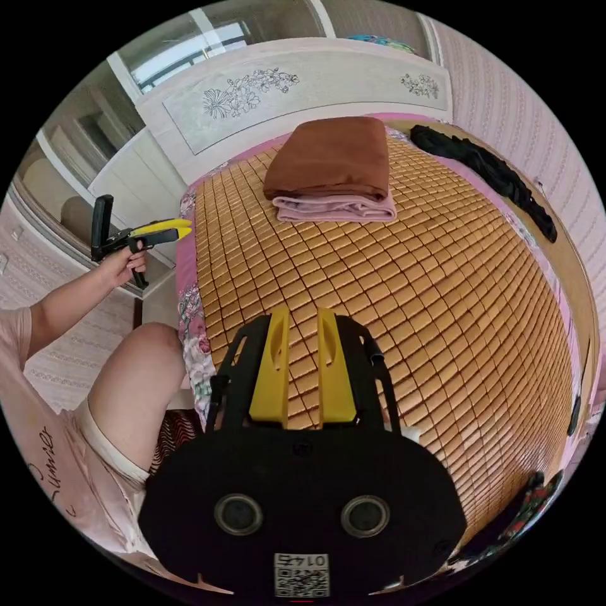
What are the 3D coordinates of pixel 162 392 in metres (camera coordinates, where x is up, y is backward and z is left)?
(-0.186, -0.288, 0.312)

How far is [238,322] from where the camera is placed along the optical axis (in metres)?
0.310

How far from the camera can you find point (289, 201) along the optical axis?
1.169 ft

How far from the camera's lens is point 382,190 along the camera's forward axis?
287mm

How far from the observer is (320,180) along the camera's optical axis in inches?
12.42

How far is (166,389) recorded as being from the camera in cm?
29.8

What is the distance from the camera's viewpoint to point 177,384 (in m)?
0.323

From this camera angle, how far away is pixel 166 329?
1.111 feet

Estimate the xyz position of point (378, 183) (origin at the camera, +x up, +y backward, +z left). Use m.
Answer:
(0.253, -0.286, -0.151)

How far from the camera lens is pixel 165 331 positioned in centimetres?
33.4

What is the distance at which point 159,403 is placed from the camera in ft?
0.913

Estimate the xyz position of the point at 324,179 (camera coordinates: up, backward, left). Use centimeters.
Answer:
(27.2, -31.4, -4.3)
